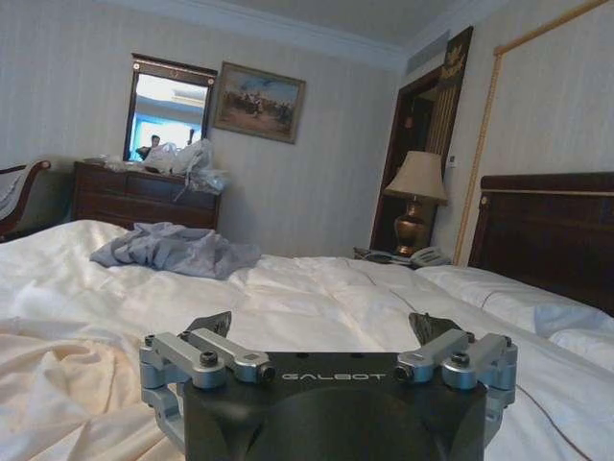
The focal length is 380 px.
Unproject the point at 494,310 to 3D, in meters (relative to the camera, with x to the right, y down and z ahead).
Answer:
(0.714, 0.290, 1.391)

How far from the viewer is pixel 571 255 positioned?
5.095 ft

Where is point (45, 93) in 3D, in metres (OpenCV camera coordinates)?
(-2.264, -1.225, 3.283)

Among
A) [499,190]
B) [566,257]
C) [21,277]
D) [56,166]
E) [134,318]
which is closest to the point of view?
[134,318]

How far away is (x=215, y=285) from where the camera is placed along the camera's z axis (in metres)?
1.09

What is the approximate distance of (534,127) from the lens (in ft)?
6.29

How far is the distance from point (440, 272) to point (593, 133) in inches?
34.16

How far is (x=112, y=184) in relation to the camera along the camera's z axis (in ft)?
9.91

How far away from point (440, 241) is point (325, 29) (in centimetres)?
235.2

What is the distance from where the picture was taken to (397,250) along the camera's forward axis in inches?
105.76

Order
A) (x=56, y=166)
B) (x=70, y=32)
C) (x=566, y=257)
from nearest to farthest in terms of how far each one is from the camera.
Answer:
(x=566, y=257) < (x=56, y=166) < (x=70, y=32)

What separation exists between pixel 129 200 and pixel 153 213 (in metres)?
0.21

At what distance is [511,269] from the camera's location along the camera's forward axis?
187.6 cm

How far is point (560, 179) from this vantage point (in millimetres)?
1634

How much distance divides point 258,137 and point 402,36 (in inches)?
64.81

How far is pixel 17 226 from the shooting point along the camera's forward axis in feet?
9.02

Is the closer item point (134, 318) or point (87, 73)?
point (134, 318)

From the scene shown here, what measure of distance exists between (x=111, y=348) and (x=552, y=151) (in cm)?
200.4

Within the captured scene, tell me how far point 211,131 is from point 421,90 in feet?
6.54

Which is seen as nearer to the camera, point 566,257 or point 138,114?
point 566,257

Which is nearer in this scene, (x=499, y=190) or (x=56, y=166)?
(x=499, y=190)

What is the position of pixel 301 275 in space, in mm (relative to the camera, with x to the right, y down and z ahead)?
(-3, 171, 1520)

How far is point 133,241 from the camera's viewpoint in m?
1.23
